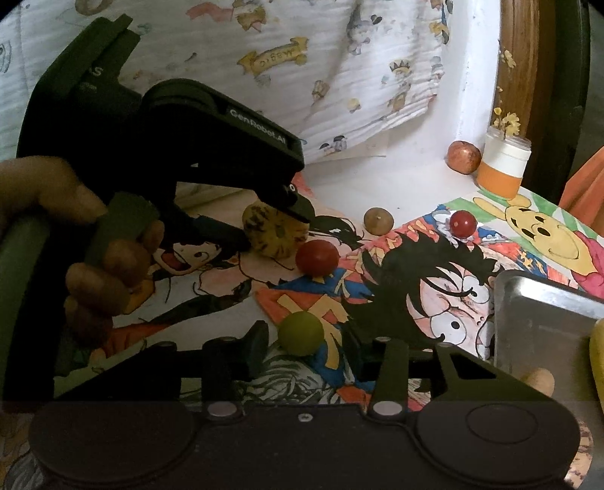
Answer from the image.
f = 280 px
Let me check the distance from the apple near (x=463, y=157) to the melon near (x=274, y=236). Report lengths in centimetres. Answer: 39.8 centimetres
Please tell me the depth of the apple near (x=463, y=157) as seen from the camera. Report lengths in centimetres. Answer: 41.4 centimetres
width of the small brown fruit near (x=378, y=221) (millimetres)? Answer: 27 millimetres
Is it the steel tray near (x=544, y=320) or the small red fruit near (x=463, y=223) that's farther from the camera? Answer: the small red fruit
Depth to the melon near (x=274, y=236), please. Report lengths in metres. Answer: 0.206 metres
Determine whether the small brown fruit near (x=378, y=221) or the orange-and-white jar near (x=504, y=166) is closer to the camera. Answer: the small brown fruit
